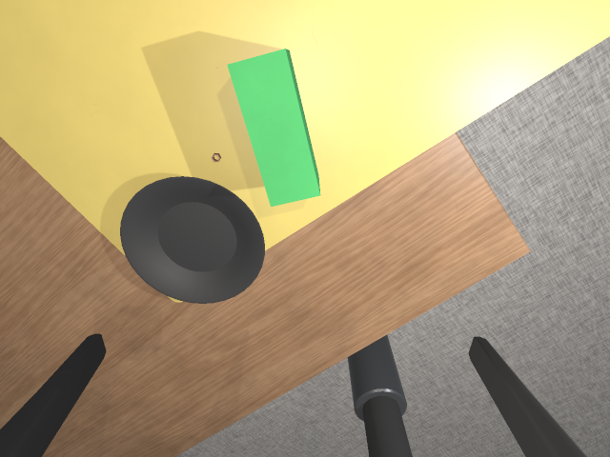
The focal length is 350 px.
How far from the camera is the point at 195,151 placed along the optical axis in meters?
0.433

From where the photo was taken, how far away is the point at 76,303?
0.535 m

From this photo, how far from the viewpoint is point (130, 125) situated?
0.420 meters

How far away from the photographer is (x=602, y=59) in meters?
0.957

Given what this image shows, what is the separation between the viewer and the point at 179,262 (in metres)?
0.497

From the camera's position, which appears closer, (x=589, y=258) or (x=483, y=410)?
(x=589, y=258)

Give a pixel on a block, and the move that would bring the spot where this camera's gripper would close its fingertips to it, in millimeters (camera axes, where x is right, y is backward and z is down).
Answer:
[276, 126], offset (-24, -253, -132)

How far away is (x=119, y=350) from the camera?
576mm

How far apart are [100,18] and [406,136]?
35.9 centimetres

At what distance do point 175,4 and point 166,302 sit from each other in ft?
1.279

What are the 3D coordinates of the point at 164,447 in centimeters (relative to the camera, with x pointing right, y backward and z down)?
(-27.2, -68.3, 42.3)

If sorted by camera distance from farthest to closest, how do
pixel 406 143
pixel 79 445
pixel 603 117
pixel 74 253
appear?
pixel 603 117 → pixel 79 445 → pixel 74 253 → pixel 406 143

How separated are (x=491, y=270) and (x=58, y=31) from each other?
0.608 m

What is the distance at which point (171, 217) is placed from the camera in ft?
1.533

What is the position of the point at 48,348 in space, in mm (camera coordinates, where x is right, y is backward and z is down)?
(-419, -576, 197)

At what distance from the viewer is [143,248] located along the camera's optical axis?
47.8 cm

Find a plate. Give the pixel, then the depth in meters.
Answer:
[193,240], 0.482 meters

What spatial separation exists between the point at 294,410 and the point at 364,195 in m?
1.415

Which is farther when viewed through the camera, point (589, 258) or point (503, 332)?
point (503, 332)
